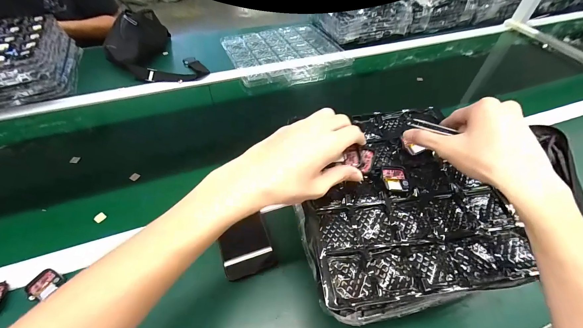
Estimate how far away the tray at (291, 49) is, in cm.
85.9
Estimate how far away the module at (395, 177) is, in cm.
36.1
